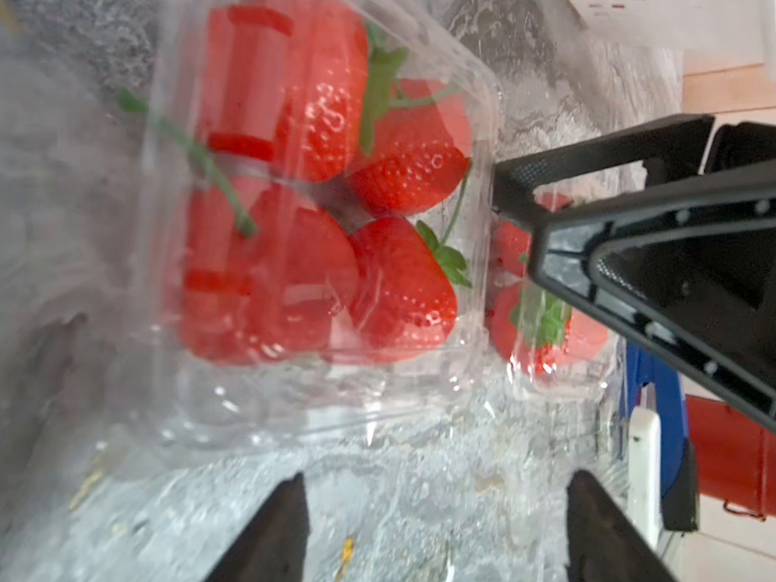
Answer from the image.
To grasp the green stem at pixel [129, 103], the jaws have to slide left.
